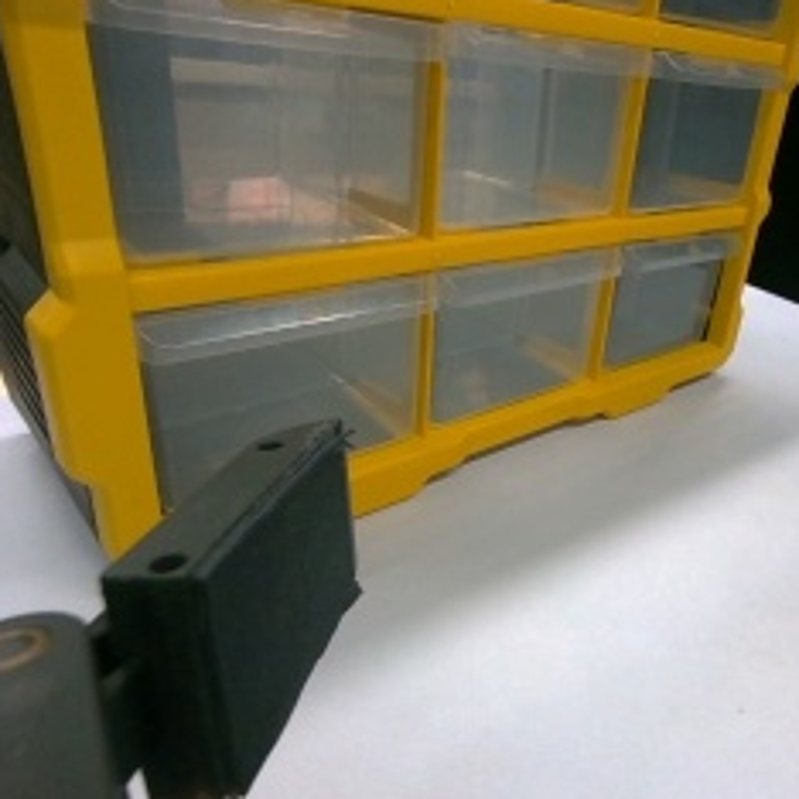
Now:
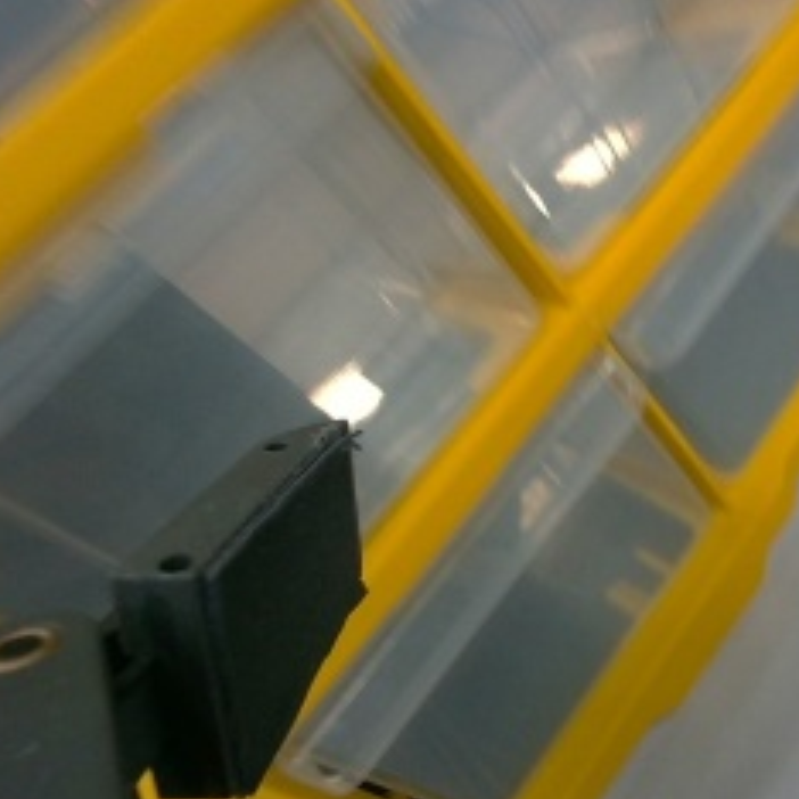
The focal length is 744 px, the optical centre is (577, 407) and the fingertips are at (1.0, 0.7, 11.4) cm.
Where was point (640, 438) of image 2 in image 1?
[412, 330]
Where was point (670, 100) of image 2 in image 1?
[520, 210]
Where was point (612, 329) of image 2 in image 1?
[442, 267]
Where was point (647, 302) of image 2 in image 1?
[467, 268]
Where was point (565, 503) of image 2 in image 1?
[361, 322]
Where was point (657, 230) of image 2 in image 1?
[491, 245]
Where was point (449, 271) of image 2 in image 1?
[363, 195]
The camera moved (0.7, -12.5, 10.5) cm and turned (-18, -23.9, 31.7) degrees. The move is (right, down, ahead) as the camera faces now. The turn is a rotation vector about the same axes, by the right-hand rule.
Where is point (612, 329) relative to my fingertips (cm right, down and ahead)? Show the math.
Match in image 1: (442, 267)
Lens distortion: small
Without the rotation = (442, 267) rotated by (18, 23.9, -31.7) degrees = (617, 30)
Parallax in y = 30 - 329 = -299 px
Pixels from centre = 30 - 407 = -377 px
Depth = (focal length * move down - pixels from centre * move ahead) / parallax = (744 * (-12.5) - (-377) * 10.5) / (-299) = (-9300 - (-3958.5)) / (-299) = -5341.5 / (-299) = 17.9 cm
Right of the camera = (x - centre x) * depth / focal length = (612 - 577) * 17.9 / 744 = 0.8 cm
Down from the camera = (y - centre y) * depth / focal length = (329 - 407) * 17.9 / 744 = -1.9 cm
From the fingertips = (right, down, depth) - fingertips = (0.8, -1.9, 17.9) - (1.0, 0.7, 11.4) = (-0.2, -2.6, 6.5) cm
Between the fingers? no
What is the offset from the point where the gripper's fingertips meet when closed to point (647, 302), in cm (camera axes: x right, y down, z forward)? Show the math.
Match in image 1: (467, 268)
Lens distortion: small
Without the rotation = (467, 268) rotated by (18, 23.9, -31.7) degrees = (639, 12)
Parallax in y = 12 - 302 = -290 px
Pixels from centre = 12 - 407 = -395 px
Depth = (focal length * move down - pixels from centre * move ahead) / parallax = (744 * (-12.5) - (-395) * 10.5) / (-290) = (-9300 - (-4147.5)) / (-290) = -5152.5 / (-290) = 17.8 cm
Right of the camera = (x - centre x) * depth / focal length = (647 - 577) * 17.8 / 744 = 1.7 cm
Down from the camera = (y - centre y) * depth / focal length = (302 - 407) * 17.8 / 744 = -2.5 cm
From the fingertips = (right, down, depth) - fingertips = (1.7, -2.5, 17.8) - (1.0, 0.7, 11.4) = (0.7, -3.2, 6.4) cm
Between the fingers? no
